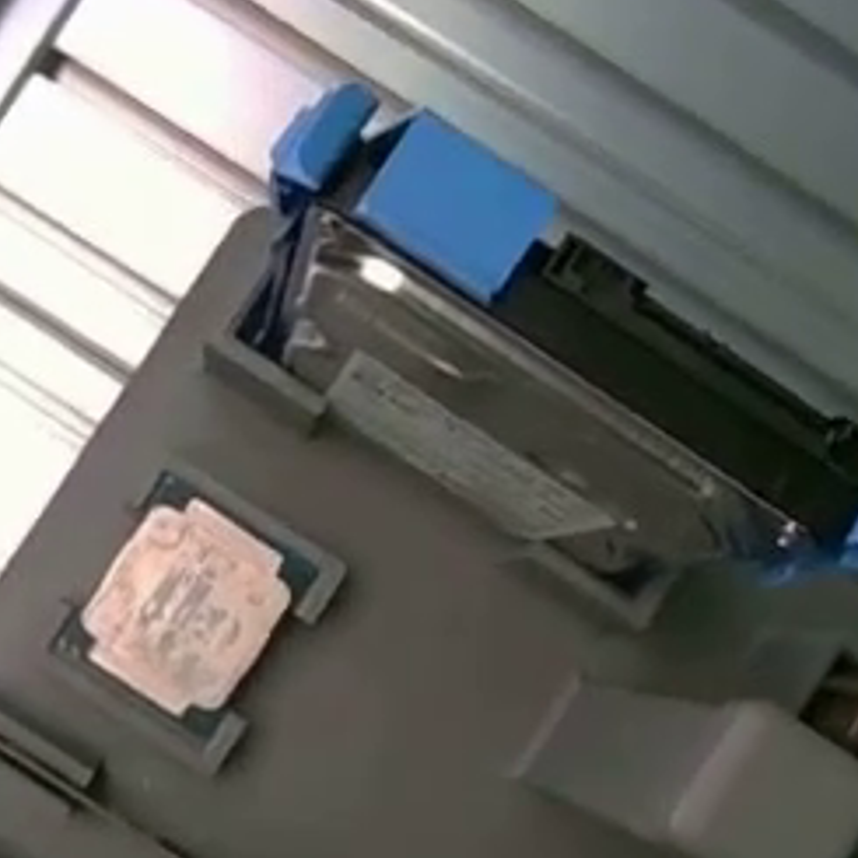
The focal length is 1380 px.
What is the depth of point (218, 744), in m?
0.35
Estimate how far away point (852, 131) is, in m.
0.38
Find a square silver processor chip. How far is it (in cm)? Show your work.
Position in the image: (187, 607)
Edge pixels: (133, 691), (239, 527)
Apparent span = √((239 - 133)² + (691 - 527)²) = 195 px
Physical span ≈ 5.0 cm
Depth = focal length × physical span / apparent span = 1380 × 5.0 / 195 = 35.4 cm
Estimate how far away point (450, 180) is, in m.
0.21
